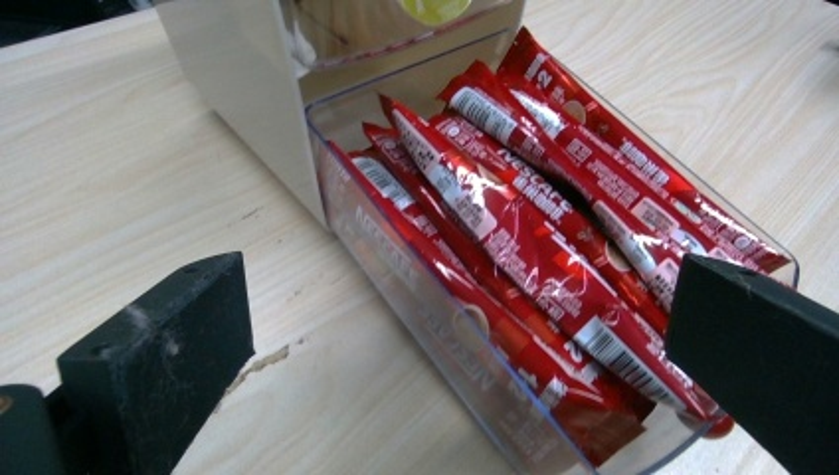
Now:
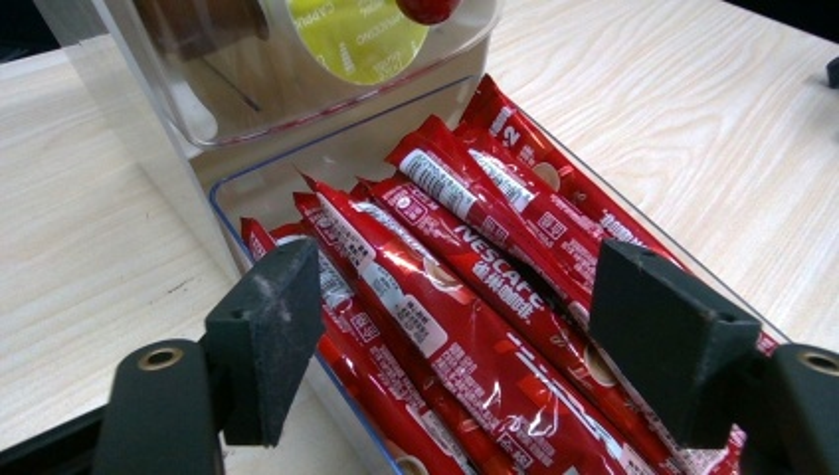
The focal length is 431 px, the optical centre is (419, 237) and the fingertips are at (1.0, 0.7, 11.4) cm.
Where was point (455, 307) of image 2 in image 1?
[503, 201]
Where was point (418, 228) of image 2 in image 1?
[467, 151]
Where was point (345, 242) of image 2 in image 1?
[414, 151]
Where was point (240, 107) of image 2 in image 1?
[329, 41]
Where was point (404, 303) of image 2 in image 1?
[463, 197]
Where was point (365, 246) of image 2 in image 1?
[431, 151]
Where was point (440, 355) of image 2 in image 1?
[491, 237]
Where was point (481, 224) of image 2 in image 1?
[521, 145]
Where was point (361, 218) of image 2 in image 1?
[427, 131]
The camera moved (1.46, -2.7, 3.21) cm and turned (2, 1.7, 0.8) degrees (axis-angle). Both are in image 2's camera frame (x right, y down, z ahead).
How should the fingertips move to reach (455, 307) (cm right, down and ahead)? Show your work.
In image 1: (503, 201)
Lens distortion: small
Without the rotation = (503, 201) rotated by (-2, -1.7, -0.8) degrees = (489, 215)
Shift in y = 215 − 307 = -92 px
Pixels from centre = 215 − 237 = -22 px
Depth = (focal length × move down − pixels from centre × move ahead) ÷ shift = (431 × (-2.7) − (-22) × 3.21) ÷ (-92) = (-1163.7 − (-70.62)) ÷ (-92) = -1093.08 ÷ (-92) = 11.9 cm
Right of the camera = (x − centre x) × depth ÷ focal length = (455 − 419) × 11.9 ÷ 431 = 1.0 cm
Down from the camera = (y − centre y) × depth ÷ focal length = (307 − 237) × 11.9 ÷ 431 = 1.9 cm
From the fingertips = (right, down, depth) − fingertips = (1.0, 1.9, 11.9) − (1.0, 0.7, 11.4) = (0.0, 1.2, 0.5) cm
Would the fingertips close on that exact spot? maybe
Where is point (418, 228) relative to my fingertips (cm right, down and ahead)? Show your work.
In image 1: (467, 151)
Lens distortion: small
Without the rotation = (467, 151) rotated by (-2, -1.7, -0.8) degrees = (453, 166)
Shift in y = 166 − 228 = -62 px
Pixels from centre = 166 − 237 = -71 px
Depth = (focal length × move down − pixels from centre × move ahead) ÷ shift = (431 × (-2.7) − (-71) × 3.21) ÷ (-62) = (-1163.7 − (-227.91)) ÷ (-62) = -935.79 ÷ (-62) = 15.1 cm
Right of the camera = (x − centre x) × depth ÷ focal length = (418 − 419) × 15.1 ÷ 431 = 0.0 cm
Down from the camera = (y − centre y) × depth ÷ focal length = (228 − 237) × 15.1 ÷ 431 = -0.3 cm
From the fingertips = (right, down, depth) − fingertips = (0.0, -0.3, 15.1) − (1.0, 0.7, 11.4) = (-1.0, -1.0, 3.7) cm
Would the fingertips close on that exact spot? no
